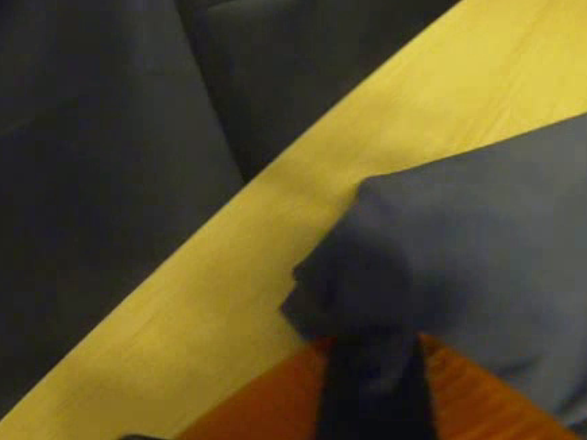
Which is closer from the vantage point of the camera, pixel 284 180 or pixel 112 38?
pixel 284 180

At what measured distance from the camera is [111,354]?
16.5cm

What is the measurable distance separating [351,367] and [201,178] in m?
0.537

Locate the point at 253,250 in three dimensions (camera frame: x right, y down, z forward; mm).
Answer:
(-18, 15, 190)

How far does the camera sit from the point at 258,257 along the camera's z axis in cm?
18.7

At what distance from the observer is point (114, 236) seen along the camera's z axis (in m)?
0.587

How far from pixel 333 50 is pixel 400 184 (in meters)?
0.435

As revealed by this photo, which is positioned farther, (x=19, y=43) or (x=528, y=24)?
(x=19, y=43)

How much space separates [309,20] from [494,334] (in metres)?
0.508

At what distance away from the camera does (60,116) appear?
0.448 meters

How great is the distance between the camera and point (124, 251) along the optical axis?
60.9 cm

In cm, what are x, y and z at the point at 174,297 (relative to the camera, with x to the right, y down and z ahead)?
(-5.2, 3.8, 18.0)

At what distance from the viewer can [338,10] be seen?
1.638ft

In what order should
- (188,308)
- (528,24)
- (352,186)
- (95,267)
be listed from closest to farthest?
(188,308), (352,186), (528,24), (95,267)

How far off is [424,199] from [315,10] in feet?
1.434

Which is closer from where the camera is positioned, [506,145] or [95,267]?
[506,145]

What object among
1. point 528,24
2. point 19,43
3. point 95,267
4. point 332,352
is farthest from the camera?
point 95,267

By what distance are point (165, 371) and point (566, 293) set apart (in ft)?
0.513

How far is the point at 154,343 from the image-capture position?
0.166m

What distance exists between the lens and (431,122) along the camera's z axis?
0.225 metres

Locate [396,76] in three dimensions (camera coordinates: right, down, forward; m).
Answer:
(0.065, -0.106, 0.261)

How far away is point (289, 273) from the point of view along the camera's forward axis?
17.8 cm

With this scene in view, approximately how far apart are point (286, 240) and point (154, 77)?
398mm
